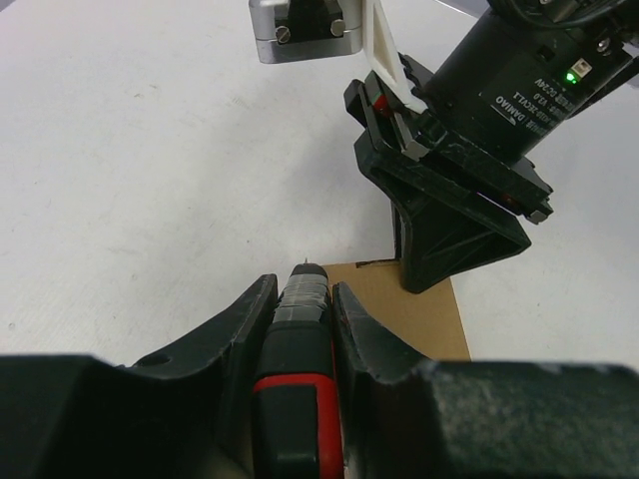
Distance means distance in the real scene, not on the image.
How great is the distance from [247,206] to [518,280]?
22.8cm

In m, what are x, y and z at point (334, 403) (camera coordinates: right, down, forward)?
(0.004, 0.033, 0.080)

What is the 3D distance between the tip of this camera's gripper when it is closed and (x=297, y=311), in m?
0.04

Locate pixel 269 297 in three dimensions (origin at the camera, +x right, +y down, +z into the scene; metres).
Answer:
(-0.015, 0.017, 0.126)

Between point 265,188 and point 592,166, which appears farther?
point 592,166

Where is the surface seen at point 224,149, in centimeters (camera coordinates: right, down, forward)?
(-8.0, -8.2, 33.8)

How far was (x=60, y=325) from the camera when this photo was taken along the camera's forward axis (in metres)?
0.27

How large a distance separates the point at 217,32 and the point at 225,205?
7.55 inches

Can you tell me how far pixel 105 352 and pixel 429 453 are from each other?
0.951 feet

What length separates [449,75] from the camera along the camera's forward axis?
0.16 metres

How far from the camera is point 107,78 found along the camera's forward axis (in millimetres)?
354

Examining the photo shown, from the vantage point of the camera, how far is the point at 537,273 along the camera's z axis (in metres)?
0.32

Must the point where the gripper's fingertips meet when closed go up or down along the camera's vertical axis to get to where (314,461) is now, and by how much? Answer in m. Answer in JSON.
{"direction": "down", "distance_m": 0.021}

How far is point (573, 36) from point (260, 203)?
0.23m

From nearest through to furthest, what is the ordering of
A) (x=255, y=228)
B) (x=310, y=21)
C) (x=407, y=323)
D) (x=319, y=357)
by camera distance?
(x=319, y=357) → (x=310, y=21) → (x=407, y=323) → (x=255, y=228)

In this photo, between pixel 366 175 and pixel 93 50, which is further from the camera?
pixel 93 50

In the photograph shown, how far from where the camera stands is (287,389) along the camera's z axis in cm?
7.9

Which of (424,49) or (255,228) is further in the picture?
(424,49)

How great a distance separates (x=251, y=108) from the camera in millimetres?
356

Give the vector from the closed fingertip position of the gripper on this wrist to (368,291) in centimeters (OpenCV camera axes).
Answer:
(3.6, 1.2, 9.1)

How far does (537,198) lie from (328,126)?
221 mm

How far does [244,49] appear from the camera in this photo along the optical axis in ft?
1.25

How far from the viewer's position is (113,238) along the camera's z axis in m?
0.30

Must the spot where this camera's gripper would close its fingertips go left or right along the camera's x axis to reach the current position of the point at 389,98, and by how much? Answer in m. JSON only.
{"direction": "right", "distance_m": 0.034}

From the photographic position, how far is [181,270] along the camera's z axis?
29.6 cm

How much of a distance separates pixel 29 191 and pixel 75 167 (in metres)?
0.04

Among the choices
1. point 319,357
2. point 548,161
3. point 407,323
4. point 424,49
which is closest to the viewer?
point 319,357
